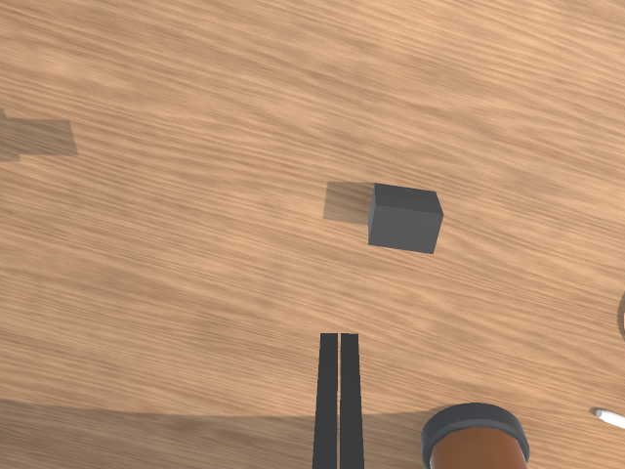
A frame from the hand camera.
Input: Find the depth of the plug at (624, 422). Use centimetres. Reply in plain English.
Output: From where the picture was taken, the plug at (624, 422) is about 36.7 cm away.
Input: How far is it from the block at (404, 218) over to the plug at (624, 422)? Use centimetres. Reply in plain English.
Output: Going straight from the block at (404, 218) to the plug at (624, 422) covers 27.4 cm.
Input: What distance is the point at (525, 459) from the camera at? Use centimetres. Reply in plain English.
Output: The point at (525, 459) has a depth from the camera of 38.1 cm.
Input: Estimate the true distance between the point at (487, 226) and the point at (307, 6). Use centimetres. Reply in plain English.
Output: A straight line from the point at (487, 226) to the point at (307, 6) would be 18.0 cm long.
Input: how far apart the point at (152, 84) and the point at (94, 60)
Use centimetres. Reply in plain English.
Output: The distance from the point at (152, 84) to the point at (94, 60) is 3.7 cm.
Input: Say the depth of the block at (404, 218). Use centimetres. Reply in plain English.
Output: From the viewpoint of this photo, the block at (404, 218) is 27.4 cm away.
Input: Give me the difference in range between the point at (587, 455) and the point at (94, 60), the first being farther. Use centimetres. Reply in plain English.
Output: How much farther the point at (587, 455) is than the point at (94, 60) from the camera: 11.2 cm.
